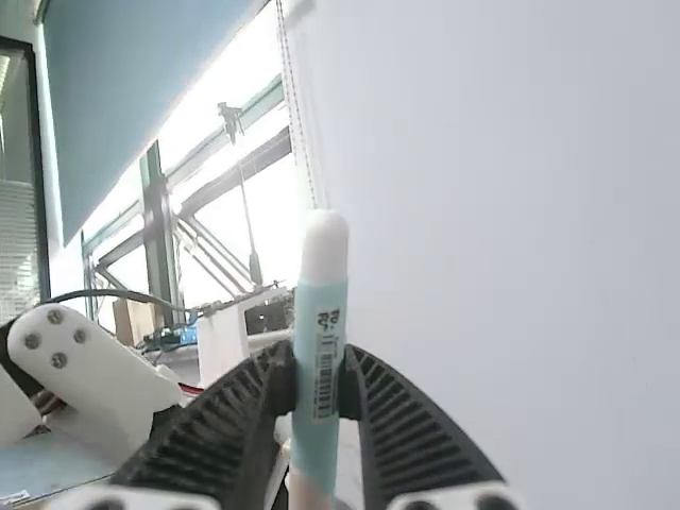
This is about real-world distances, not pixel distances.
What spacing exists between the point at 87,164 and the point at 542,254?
1.59 meters

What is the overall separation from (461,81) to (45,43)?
2065 mm

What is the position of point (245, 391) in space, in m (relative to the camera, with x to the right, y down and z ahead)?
(-0.023, 0.030, 0.105)

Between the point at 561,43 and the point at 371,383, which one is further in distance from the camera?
the point at 561,43

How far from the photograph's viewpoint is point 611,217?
45.0cm

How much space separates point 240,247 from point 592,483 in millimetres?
900

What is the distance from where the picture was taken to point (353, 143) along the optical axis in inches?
27.01

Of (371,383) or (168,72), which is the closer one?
(371,383)

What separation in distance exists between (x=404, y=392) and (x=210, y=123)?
3.996ft

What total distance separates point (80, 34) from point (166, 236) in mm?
737

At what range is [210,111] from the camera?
3.956ft

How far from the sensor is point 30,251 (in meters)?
2.15

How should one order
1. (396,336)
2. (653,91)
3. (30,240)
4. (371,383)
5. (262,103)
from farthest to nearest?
(30,240) → (262,103) → (396,336) → (653,91) → (371,383)

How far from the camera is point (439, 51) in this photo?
22.48 inches

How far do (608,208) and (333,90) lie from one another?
0.42 meters

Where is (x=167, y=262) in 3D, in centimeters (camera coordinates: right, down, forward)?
(-57.0, 2.4, 150.3)

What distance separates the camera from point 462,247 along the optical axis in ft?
1.88

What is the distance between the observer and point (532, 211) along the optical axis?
507 mm

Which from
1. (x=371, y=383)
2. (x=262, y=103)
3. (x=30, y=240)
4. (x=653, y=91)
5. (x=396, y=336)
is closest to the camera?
(x=371, y=383)

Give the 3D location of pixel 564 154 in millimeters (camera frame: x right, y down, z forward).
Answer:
(214, -101, 479)

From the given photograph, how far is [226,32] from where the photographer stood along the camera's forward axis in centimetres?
92.1

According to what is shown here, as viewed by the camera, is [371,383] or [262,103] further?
[262,103]

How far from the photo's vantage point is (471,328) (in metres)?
0.57
